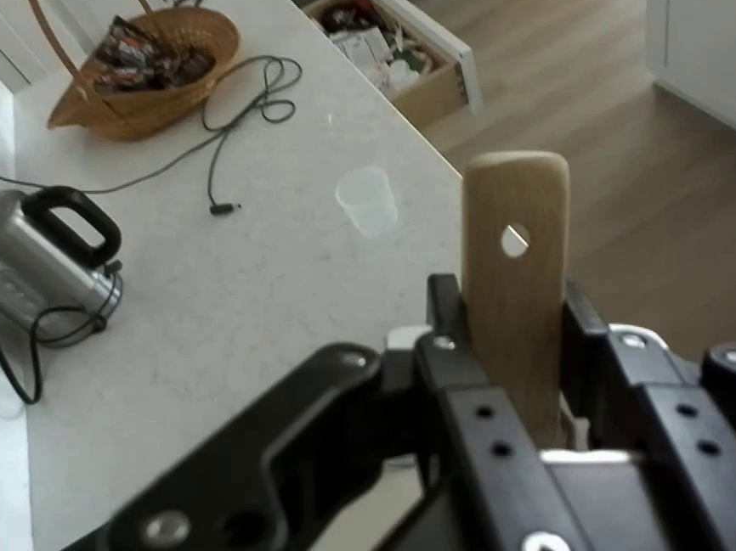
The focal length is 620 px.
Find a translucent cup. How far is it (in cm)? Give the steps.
Position in the image: (364, 191)
Endpoints: (353, 171), (384, 232)
Apparent size = sqrt((384 - 353)^2 + (232 - 171)^2) = 68 px
Physical size: about 9.3 cm
Depth = focal length * physical size / apparent size = 620 * 9.3 / 68 = 84.8 cm
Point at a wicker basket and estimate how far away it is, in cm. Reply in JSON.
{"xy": [126, 116], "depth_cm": 104.7}
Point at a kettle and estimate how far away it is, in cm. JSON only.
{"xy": [38, 272], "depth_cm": 75.9}
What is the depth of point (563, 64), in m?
2.34
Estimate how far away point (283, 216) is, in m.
0.86
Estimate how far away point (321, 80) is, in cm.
105.1
